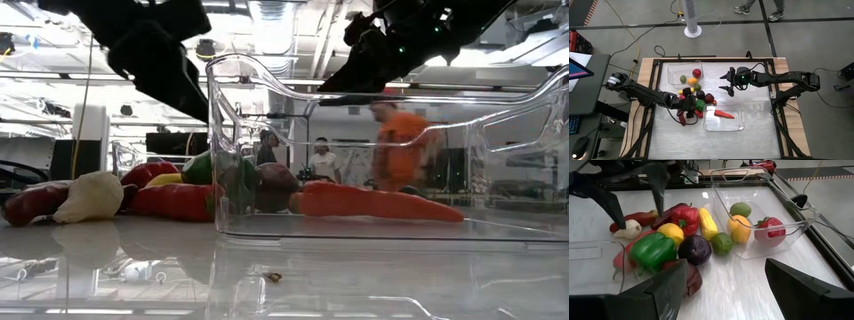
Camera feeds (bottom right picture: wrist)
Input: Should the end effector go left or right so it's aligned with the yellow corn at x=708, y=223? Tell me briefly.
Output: Hmm, left.
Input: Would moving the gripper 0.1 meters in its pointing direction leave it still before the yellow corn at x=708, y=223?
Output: Yes
